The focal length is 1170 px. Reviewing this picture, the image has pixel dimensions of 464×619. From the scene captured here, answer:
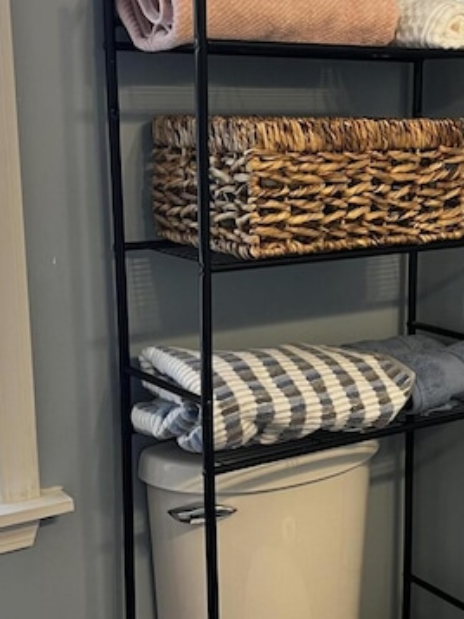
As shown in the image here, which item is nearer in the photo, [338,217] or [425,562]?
[338,217]

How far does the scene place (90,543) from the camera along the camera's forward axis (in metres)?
1.86

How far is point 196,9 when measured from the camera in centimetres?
148

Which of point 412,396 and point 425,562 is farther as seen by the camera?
point 425,562

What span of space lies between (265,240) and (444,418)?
0.49 m

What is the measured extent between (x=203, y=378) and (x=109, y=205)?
0.35 m

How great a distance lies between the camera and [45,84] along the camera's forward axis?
1.71 metres

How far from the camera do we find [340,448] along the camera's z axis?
1.86 meters

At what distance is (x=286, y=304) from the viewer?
2010 mm

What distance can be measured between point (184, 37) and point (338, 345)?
691mm

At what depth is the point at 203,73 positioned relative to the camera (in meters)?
1.48

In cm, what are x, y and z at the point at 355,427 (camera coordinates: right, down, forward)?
(19, 18, 176)

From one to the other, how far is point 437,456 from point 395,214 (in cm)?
60

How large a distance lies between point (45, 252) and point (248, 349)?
1.25 feet

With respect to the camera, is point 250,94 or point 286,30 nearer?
point 286,30

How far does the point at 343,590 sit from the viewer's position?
6.35ft

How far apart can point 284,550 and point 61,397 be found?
0.42 m

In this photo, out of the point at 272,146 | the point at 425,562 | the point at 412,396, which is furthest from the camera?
the point at 425,562

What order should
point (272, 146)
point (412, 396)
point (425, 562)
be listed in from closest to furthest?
point (272, 146), point (412, 396), point (425, 562)

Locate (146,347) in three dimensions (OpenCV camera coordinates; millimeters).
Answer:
(-133, 61, 1859)

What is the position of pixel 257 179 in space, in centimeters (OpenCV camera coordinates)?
(3, -17, 157)

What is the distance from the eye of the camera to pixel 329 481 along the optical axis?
6.10 ft

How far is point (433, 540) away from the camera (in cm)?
218
